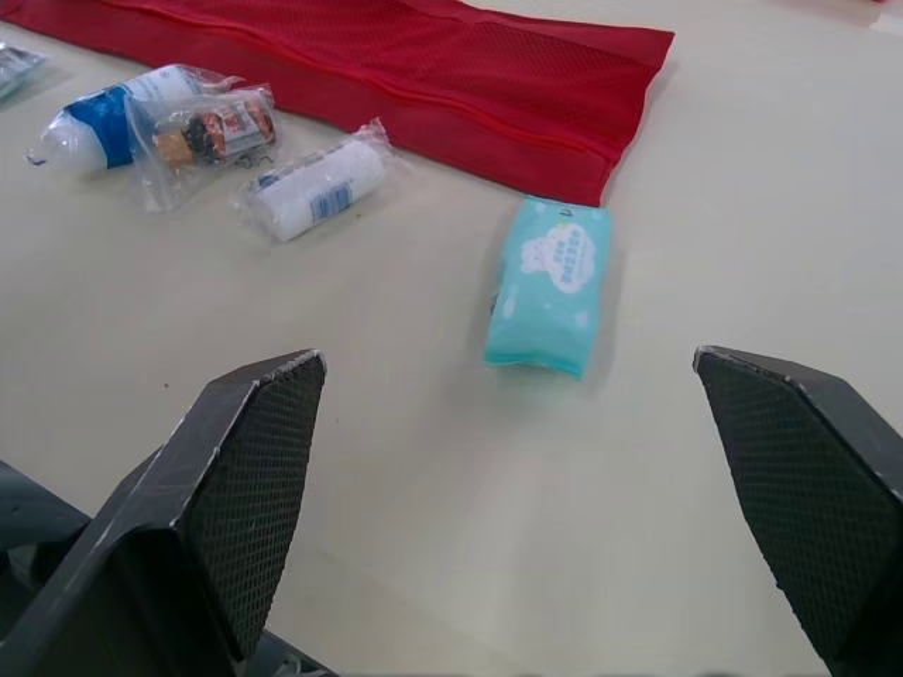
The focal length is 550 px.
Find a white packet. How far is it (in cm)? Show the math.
Position in the image: (186, 140)
Edge pixels: (132, 155), (276, 143)
Span in pixels = sqrt((276 - 132)**2 + (155 - 143)**2) = 144 px
Actual span ~ 7.6 cm
Depth = focal length * actual span / span in pixels = 550 * 7.6 / 144 = 29.0 cm
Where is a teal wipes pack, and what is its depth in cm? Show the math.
Position in the image: (543, 325)
Edge pixels: (500, 279), (599, 295)
Span in pixels = sqrt((599 - 500)**2 + (295 - 279)**2) = 100 px
Actual span ~ 4.2 cm
Depth = focal length * actual span / span in pixels = 550 * 4.2 / 100 = 23.1 cm
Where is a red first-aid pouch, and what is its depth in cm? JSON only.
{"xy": [522, 102], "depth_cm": 34.8}
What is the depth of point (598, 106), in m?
0.35
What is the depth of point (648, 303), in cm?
25.3
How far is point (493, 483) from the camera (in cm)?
19.8
